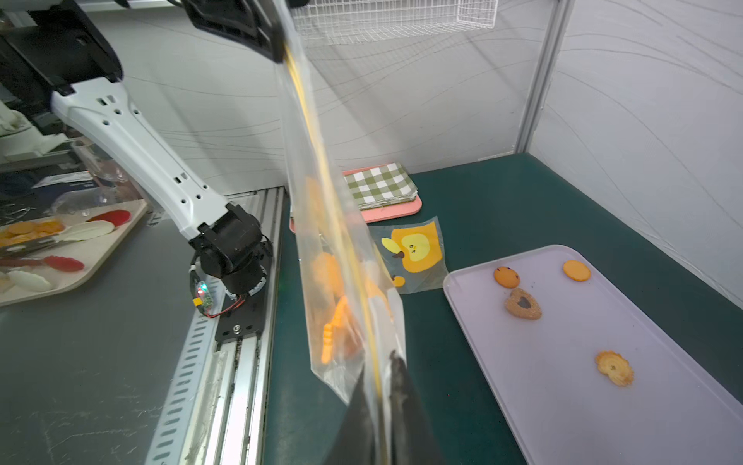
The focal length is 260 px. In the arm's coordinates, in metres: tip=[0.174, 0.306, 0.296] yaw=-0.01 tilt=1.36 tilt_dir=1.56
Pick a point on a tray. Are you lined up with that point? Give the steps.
Tray: pixel (576, 419)
Where the gripper would land, going straight down: below the image
Gap right in the image ≈ 0.234 m
Gap up in the image ≈ 0.071 m
Image right, in the arm's axes = (cos(yaw), sin(yaw)) = (cos(-0.01), sin(-0.01)) = (1.000, -0.010)
Image up, in the arm's axes = (-sin(yaw), cos(yaw)) = (0.010, 1.000)
Move = gap right × image right + gap up × image up = 0.234 × (1.000, -0.010) + 0.071 × (0.010, 1.000) = (0.235, 0.069) m
New position = tip + move = (0.174, 0.306) + (0.235, 0.069) = (0.409, 0.375) m
Distance to move = √(0.235² + 0.069²) = 0.245 m
Lined up (within 0.02 m)? 0.245 ≥ 0.02, so no
